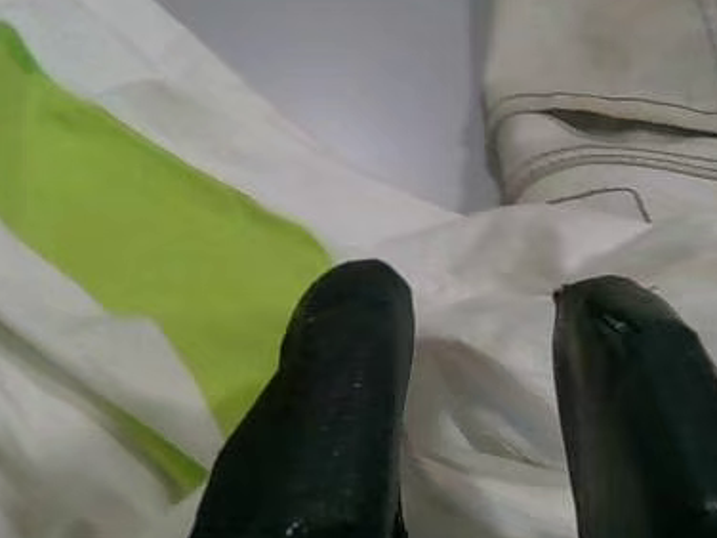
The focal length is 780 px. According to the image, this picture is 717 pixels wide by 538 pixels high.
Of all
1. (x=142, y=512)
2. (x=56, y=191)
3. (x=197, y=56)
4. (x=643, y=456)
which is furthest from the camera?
(x=197, y=56)

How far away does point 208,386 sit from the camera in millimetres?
187

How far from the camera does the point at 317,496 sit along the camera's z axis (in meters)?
0.061

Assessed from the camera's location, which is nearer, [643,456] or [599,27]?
[643,456]

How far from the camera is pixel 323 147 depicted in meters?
0.261

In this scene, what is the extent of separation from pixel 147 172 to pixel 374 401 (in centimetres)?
18.1

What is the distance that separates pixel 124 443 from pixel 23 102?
0.399ft

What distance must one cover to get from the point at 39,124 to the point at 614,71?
19.0 centimetres

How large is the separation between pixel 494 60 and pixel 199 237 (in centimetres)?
13.1

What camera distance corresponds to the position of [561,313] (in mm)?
91

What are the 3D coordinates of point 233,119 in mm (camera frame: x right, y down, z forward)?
(-42, -51, 265)

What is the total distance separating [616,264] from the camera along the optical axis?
0.605 feet

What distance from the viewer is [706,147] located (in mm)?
241

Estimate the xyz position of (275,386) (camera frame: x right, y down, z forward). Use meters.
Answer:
(-0.008, 0.011, 0.074)

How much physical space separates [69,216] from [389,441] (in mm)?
173

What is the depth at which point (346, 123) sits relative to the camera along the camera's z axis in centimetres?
27.1

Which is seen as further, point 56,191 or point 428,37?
point 428,37

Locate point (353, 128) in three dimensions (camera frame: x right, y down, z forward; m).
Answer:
(-0.001, -0.049, 0.269)

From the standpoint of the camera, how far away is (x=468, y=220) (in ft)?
0.765

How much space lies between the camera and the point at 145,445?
0.585ft

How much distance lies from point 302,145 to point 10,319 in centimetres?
10.9

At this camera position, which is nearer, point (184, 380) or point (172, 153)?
point (184, 380)

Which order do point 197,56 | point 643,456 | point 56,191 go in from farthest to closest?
point 197,56 → point 56,191 → point 643,456
